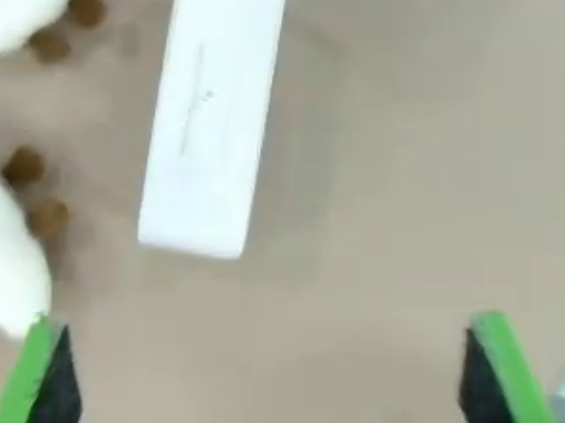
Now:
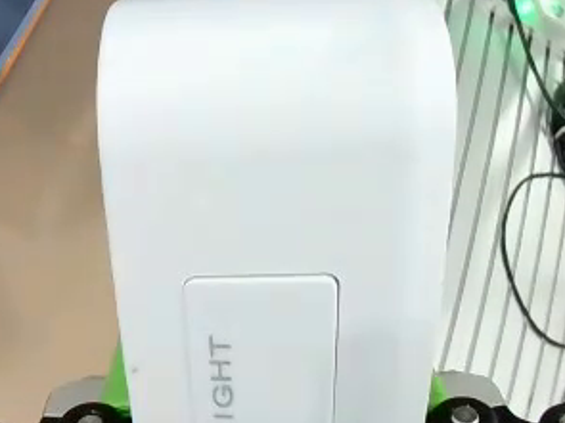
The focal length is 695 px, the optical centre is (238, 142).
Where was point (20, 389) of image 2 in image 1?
[436, 114]
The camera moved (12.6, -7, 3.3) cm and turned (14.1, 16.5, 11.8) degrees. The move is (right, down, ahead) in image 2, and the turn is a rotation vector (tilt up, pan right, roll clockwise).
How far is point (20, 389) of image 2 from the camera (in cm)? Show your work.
Same point in image 1: (436, 114)
Lens distortion: too large to triangulate
Depth ~ 36.1 cm
